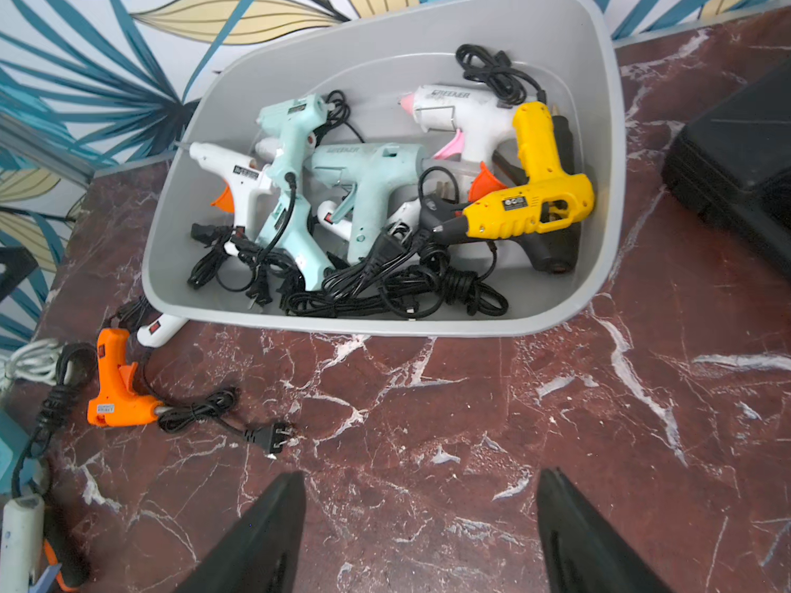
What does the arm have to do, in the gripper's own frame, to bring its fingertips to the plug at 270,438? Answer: left 14.8 cm, down 19.4 cm and forward 18.9 cm
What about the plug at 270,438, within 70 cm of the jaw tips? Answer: yes
